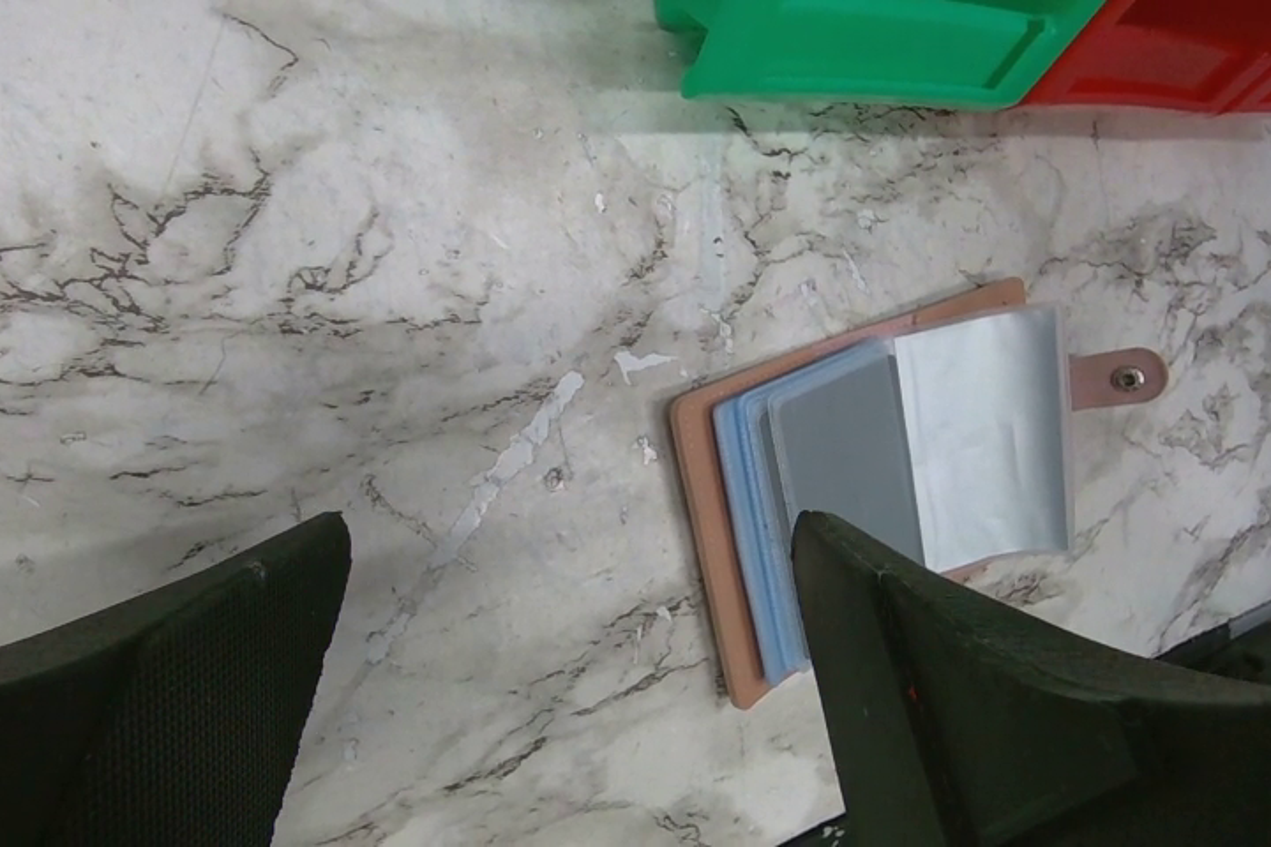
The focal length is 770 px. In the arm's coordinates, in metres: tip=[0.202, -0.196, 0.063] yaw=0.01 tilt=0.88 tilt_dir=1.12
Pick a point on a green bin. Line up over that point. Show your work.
Green bin: at (955, 53)
Going straight down, the gripper lands at: (474, 483)
Offset right in the picture ≈ 0.123 m
Offset up in the picture ≈ 0.113 m
Picture right, in the arm's axes = (cos(yaw), sin(yaw)) = (cos(0.01), sin(0.01)) = (1.000, 0.010)
Picture up, in the arm's axes = (-sin(yaw), cos(yaw)) = (-0.010, 1.000)
Move = offset right × picture right + offset up × picture up = 0.123 × (1.000, 0.010) + 0.113 × (-0.010, 1.000) = (0.122, 0.114) m
New position = tip + move = (0.202, -0.196) + (0.122, 0.114) = (0.324, -0.082) m
Distance to move = √(0.122² + 0.114²) = 0.167 m
Lined up before moving (within 0.02 m)? 0.167 ≥ 0.02, so no
